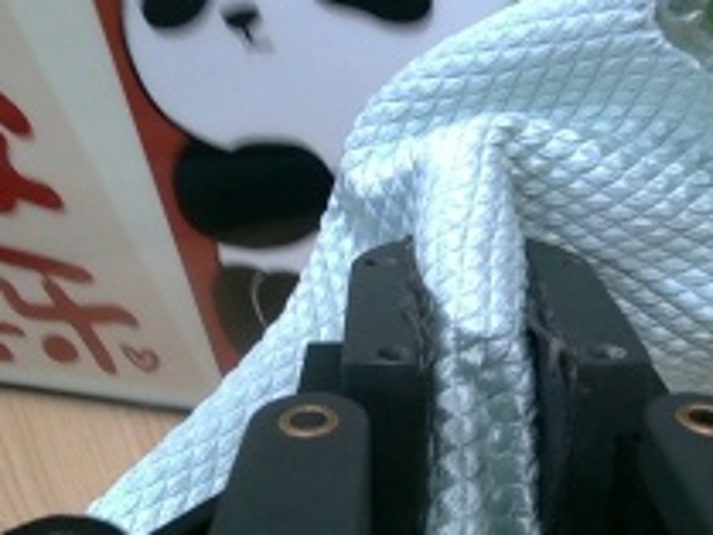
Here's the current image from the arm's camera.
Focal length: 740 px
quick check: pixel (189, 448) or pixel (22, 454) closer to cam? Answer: Pixel (189, 448)
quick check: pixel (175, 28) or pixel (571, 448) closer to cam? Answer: Pixel (571, 448)
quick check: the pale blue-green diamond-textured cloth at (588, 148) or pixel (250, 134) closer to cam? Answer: The pale blue-green diamond-textured cloth at (588, 148)
